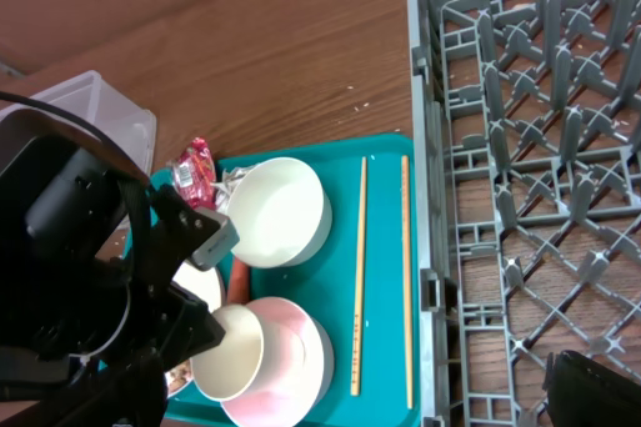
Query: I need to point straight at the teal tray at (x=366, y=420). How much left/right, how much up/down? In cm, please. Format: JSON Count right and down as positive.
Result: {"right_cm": 0.8, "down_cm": 24.4}
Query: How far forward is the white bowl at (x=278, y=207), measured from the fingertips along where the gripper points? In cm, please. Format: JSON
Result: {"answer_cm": 32.8}
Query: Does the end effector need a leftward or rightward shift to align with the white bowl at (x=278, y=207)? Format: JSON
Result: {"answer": "left"}
